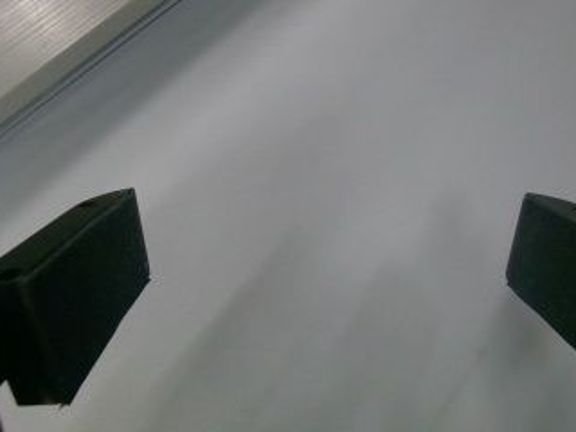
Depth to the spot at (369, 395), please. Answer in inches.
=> Roughly 4.4in.
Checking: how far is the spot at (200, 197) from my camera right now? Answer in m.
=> Roughly 0.150m.
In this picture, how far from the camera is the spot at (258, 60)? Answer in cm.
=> Roughly 17.8cm.
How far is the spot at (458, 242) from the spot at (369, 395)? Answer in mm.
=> Roughly 56mm.
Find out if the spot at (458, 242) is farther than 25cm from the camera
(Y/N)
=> N.
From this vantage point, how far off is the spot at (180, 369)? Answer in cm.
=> Roughly 12.3cm.
